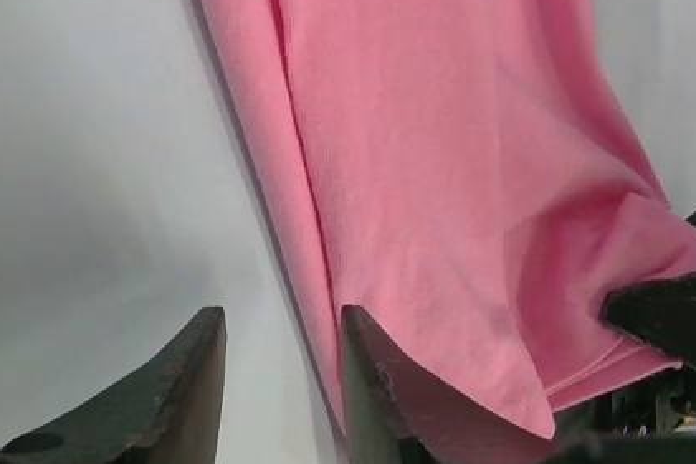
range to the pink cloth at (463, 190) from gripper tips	0.094 m
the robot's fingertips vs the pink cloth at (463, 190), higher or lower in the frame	lower
